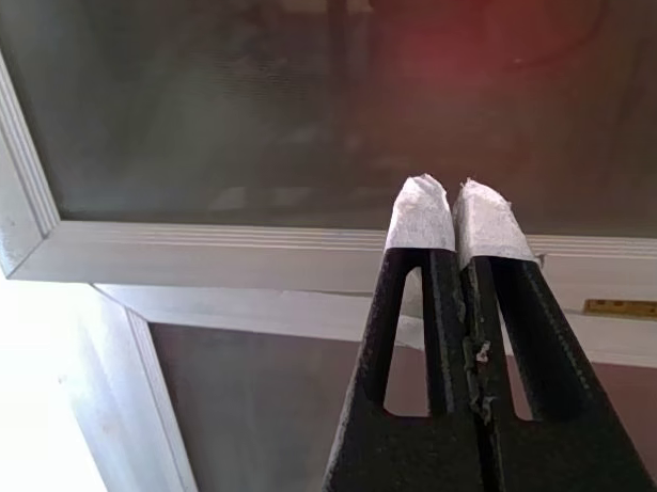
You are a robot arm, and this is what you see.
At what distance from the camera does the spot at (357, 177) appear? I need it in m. 0.299 meters
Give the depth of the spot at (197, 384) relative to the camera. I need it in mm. 406 millimeters
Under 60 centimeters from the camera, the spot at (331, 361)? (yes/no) Yes
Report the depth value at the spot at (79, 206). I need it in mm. 337 millimeters
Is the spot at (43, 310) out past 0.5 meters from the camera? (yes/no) No
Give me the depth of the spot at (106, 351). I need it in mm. 398 millimeters
